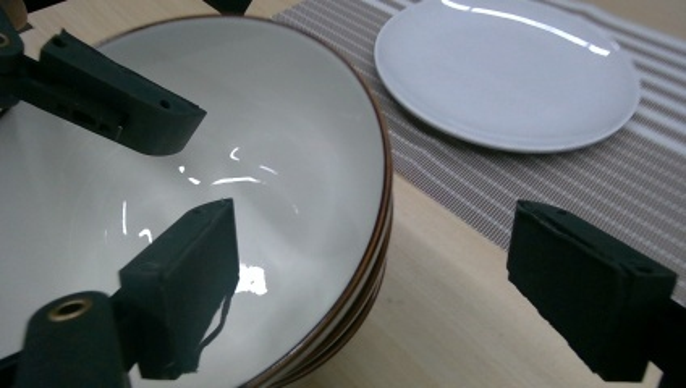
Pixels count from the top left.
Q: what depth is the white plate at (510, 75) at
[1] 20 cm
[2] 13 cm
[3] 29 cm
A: 3
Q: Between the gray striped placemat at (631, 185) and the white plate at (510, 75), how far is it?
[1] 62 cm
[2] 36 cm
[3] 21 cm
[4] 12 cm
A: 4
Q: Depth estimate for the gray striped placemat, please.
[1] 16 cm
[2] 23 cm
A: 2
